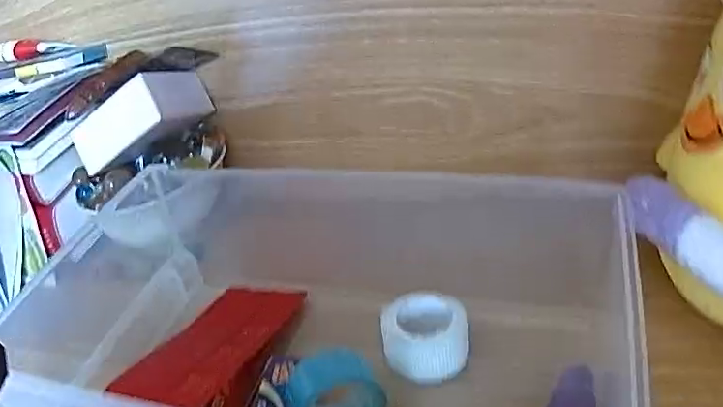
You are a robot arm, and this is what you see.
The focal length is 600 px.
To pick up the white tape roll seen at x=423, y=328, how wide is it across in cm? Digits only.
3.9
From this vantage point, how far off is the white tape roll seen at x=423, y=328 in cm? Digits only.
28.3
